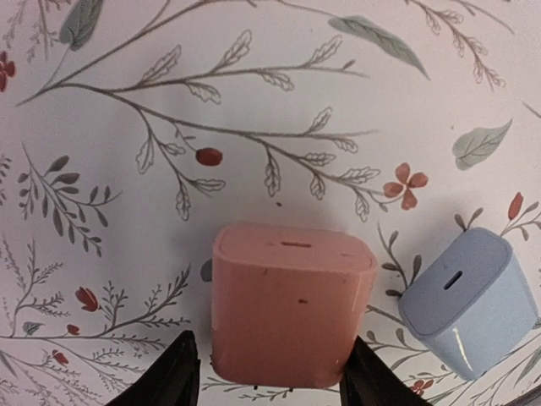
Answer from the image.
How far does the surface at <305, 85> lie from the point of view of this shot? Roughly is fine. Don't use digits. Eight centimetres.
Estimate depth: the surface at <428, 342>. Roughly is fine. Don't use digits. Seven centimetres.
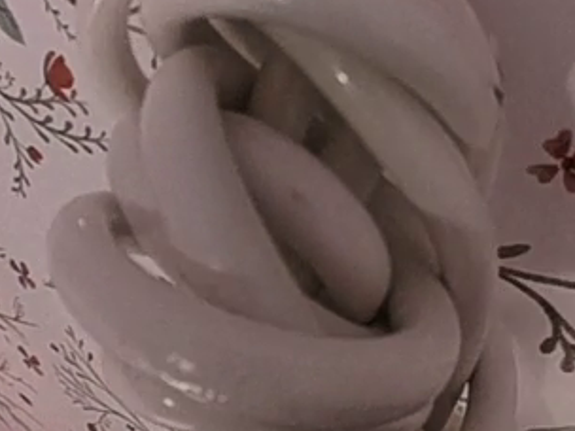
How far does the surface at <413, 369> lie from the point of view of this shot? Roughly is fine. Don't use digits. Seven centimetres.
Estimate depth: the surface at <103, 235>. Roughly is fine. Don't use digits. Seven centimetres.
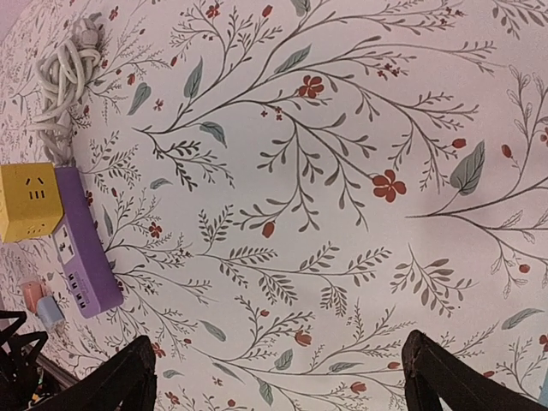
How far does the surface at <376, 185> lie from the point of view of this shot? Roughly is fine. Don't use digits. Sixteen centimetres.
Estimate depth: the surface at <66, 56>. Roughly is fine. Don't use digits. Twenty-one centimetres.
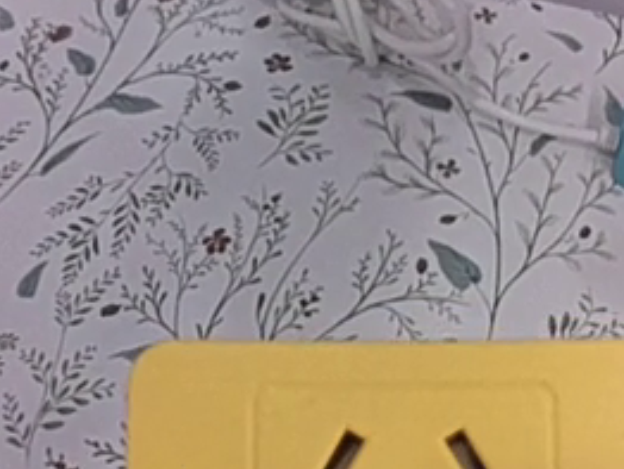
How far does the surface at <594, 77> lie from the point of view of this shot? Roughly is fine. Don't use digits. Forty-six centimetres.
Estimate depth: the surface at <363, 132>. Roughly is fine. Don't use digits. Forty-four centimetres.
